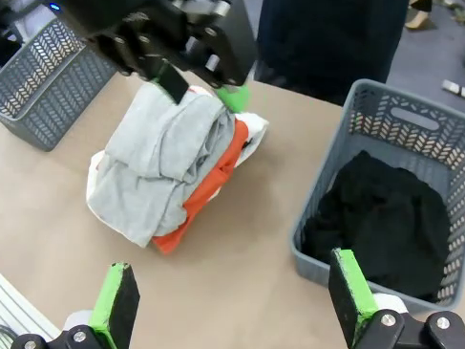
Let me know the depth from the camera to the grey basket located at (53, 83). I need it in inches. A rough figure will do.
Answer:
24in
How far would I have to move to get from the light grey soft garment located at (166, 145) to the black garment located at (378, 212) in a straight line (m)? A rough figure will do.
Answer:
0.32m
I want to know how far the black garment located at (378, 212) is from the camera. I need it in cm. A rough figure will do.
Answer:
46cm
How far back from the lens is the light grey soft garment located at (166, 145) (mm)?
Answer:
490mm
